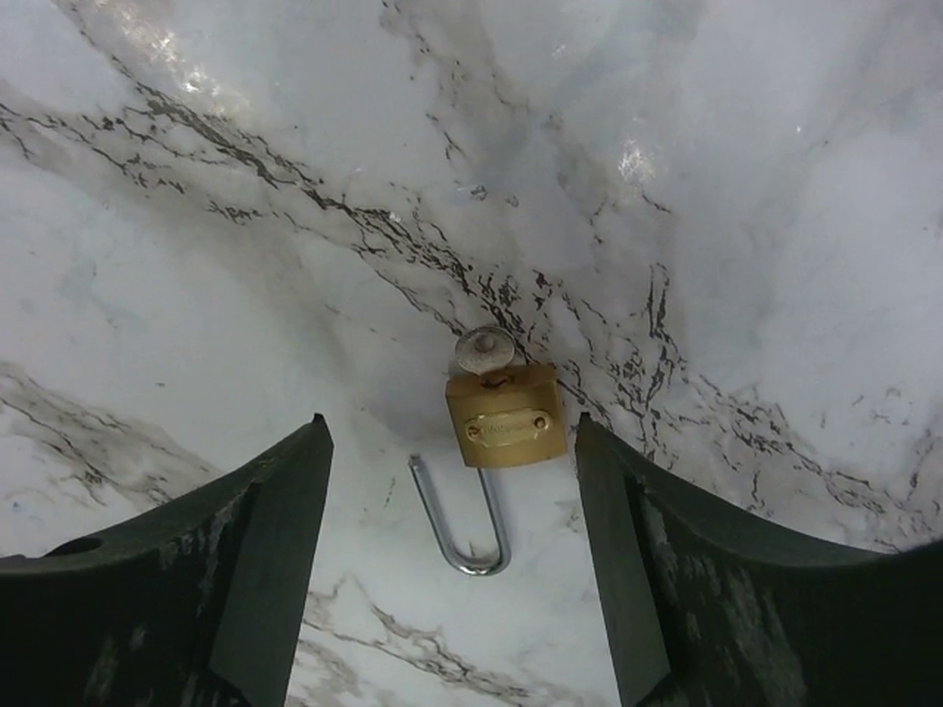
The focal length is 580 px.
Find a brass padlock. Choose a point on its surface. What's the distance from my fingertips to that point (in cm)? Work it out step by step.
Where the fingertips would meet: at (451, 433), depth ≈ 14.9 cm
Brass padlock: at (506, 411), depth ≈ 15.7 cm
Forward = object depth - fingertip depth = 15.7 - 14.9 = 0.8 cm
Right of the fingertips ≈ 1.4 cm
Down from the fingertips ≈ -0.5 cm
Distance = √(forward² + right² + down²) = √(0.8² + 1.4² + (-0.5)²) = 1.7 cm
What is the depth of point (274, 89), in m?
0.126
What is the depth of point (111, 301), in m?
0.153
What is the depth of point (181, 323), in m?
0.156
